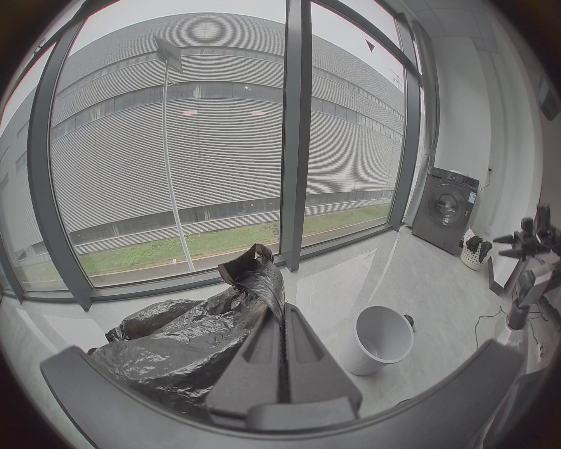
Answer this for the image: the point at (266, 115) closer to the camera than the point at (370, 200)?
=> Yes
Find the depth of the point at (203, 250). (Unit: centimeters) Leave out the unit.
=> 81.5
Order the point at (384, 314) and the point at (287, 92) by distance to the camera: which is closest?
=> point at (384, 314)
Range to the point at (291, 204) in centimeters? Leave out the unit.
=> 84.6
